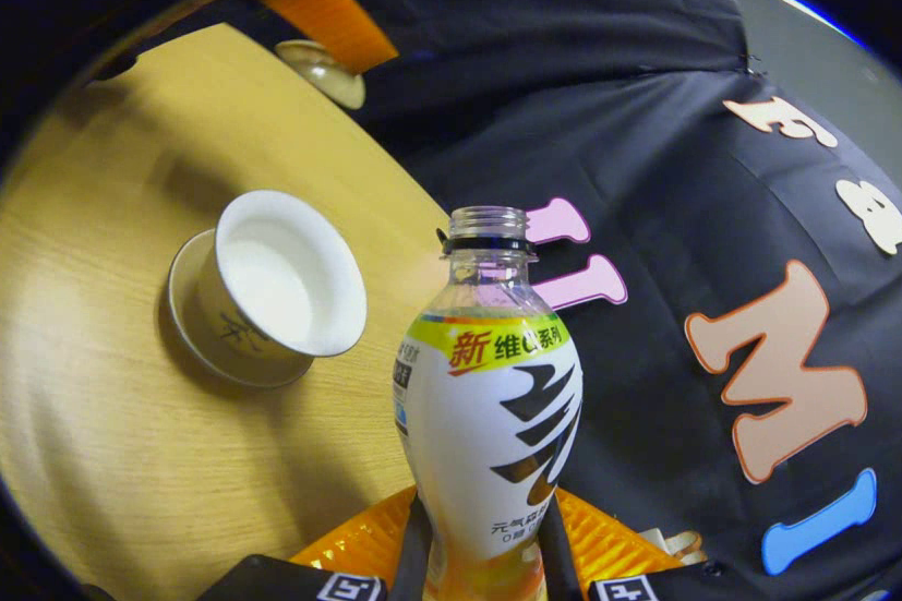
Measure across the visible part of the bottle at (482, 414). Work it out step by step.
True size ≈ 5.2 cm
Edge pixels: (396, 414), (579, 414)
Size in the image = 579 - 396 = 183 px
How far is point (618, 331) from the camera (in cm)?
63.3
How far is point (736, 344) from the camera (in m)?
0.53
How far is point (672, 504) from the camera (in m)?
0.50
